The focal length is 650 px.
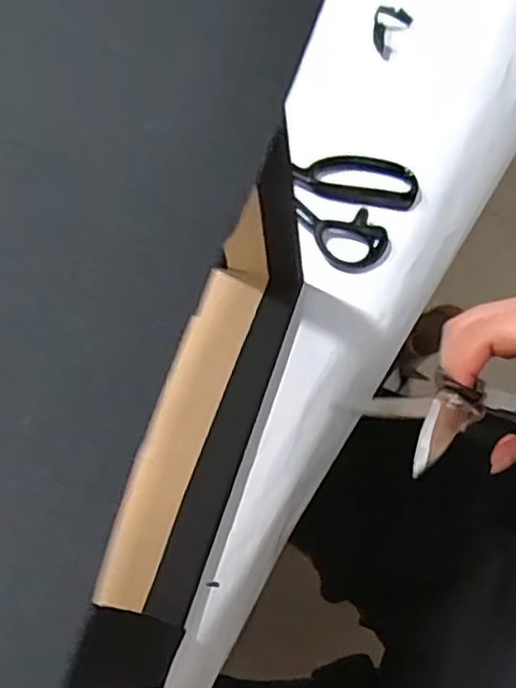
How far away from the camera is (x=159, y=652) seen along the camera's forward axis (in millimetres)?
380

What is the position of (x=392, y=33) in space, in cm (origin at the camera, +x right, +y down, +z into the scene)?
(12.0, -25.1, 59.8)

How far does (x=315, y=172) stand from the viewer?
21.06 inches

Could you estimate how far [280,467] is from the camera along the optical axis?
0.45 metres

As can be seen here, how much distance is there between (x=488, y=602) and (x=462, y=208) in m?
0.32

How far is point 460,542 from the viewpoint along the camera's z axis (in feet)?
1.63

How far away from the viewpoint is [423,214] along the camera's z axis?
52.4 cm

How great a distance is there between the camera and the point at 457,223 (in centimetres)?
53.2

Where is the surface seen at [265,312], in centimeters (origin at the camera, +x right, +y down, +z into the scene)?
(0.9, -1.7, 48.7)

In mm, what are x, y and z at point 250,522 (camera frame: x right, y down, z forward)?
(-4, 125, 428)

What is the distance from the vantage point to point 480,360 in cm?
36.1

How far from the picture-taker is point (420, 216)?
522mm

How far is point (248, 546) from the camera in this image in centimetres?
42.0
